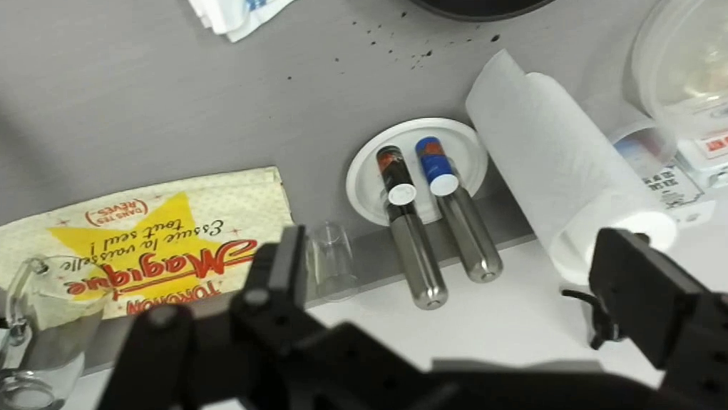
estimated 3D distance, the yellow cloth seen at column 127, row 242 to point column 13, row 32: 0.35 metres.
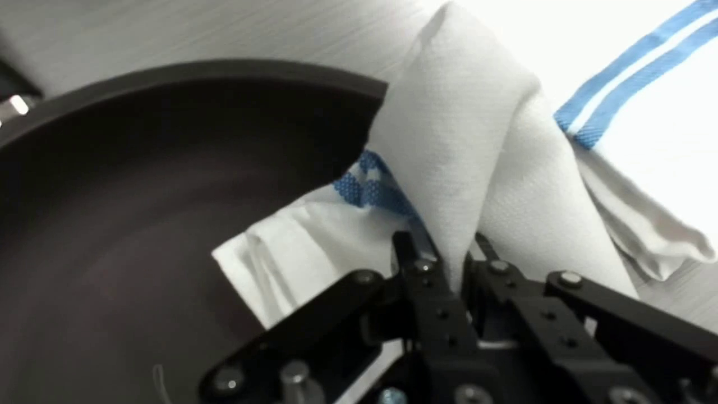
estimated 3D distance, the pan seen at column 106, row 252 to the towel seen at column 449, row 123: 0.16 metres.
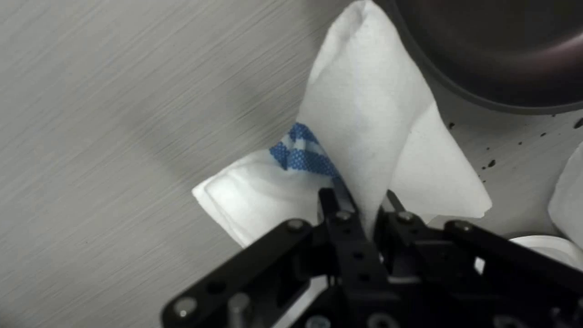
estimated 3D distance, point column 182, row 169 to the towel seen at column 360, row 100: 0.22 metres.
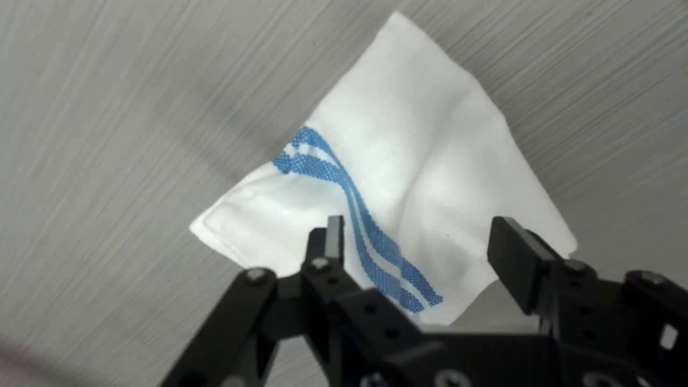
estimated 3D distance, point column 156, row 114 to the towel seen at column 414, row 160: 0.14 metres.
